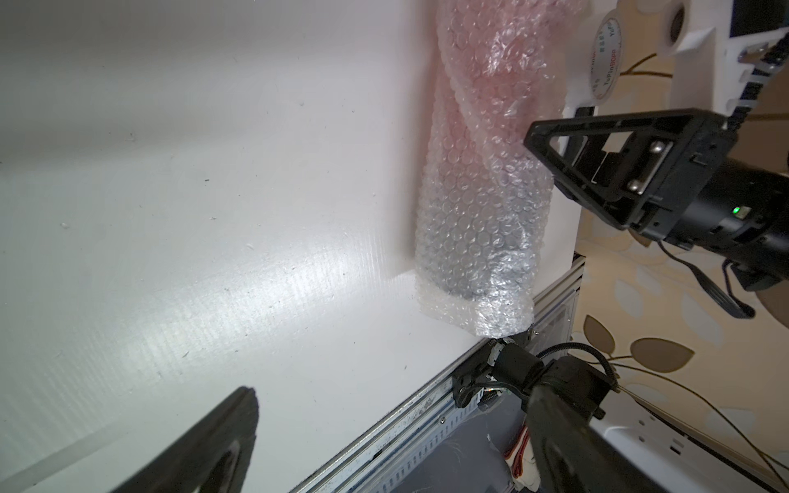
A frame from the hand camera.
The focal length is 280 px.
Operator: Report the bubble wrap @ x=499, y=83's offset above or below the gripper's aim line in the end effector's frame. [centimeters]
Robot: Up by 10 cm
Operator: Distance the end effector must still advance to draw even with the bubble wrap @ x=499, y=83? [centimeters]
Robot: 18 cm
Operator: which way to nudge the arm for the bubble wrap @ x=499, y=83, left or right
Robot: Right
